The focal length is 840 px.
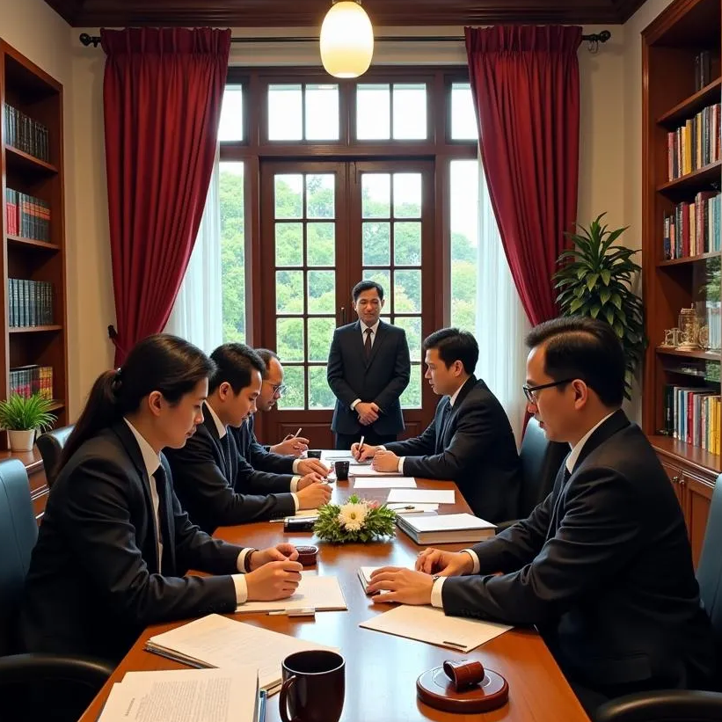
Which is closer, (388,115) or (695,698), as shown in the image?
(695,698)

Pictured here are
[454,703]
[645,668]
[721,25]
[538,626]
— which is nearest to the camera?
[454,703]

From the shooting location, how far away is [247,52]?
5043 millimetres

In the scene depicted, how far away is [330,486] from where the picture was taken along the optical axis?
8.93ft

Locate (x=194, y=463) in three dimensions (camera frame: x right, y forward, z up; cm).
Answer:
(-52, 260, -32)

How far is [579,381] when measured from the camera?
1826mm

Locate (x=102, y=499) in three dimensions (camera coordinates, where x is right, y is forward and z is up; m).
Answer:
(-0.52, 1.68, -0.28)

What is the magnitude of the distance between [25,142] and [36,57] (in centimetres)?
53

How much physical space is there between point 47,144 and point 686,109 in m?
3.47

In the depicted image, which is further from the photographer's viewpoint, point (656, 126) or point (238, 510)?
point (656, 126)

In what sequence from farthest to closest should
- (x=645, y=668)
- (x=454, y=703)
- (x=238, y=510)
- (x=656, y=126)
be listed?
(x=656, y=126), (x=238, y=510), (x=645, y=668), (x=454, y=703)

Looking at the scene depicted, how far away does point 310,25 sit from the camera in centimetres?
500

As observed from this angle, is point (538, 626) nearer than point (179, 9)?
Yes

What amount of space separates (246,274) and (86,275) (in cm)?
98

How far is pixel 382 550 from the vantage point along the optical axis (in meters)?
2.16

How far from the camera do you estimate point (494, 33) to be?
16.2 ft

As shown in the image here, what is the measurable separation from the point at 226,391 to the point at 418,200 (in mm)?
2877

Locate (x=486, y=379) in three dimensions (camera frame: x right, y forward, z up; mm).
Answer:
(778, 5192, -114)

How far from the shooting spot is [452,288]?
5283mm

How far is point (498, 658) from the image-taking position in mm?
1482

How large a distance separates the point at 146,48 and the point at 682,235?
3.21 metres

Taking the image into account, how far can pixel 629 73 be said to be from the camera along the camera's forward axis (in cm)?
498

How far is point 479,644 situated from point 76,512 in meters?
0.82
